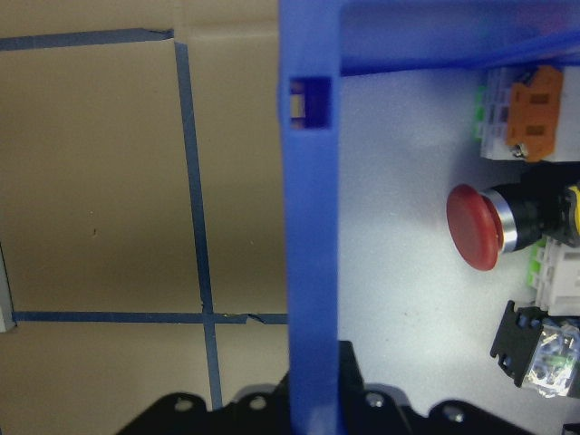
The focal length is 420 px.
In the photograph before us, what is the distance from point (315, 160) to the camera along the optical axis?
0.289 feet

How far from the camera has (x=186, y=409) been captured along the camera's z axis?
10.8cm

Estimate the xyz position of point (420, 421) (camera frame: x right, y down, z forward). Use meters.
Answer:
(0.033, 0.052, 0.107)

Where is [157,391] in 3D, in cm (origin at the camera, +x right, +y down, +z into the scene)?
(-13.0, 16.6, 39.8)

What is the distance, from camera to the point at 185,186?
351mm

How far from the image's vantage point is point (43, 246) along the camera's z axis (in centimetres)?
37.7

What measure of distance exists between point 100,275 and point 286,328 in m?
0.175

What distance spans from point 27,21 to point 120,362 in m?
0.305

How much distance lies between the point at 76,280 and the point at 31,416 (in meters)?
0.165

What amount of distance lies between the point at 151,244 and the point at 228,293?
3.13 inches

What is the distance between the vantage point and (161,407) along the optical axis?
0.108 metres

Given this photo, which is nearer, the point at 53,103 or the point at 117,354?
the point at 53,103

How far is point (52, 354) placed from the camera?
0.402 meters

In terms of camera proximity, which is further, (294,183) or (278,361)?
(278,361)

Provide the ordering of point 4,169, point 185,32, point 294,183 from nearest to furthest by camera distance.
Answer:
point 294,183
point 185,32
point 4,169

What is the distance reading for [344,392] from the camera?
12.4cm

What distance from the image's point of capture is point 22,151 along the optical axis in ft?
1.176

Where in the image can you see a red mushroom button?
(476,227)
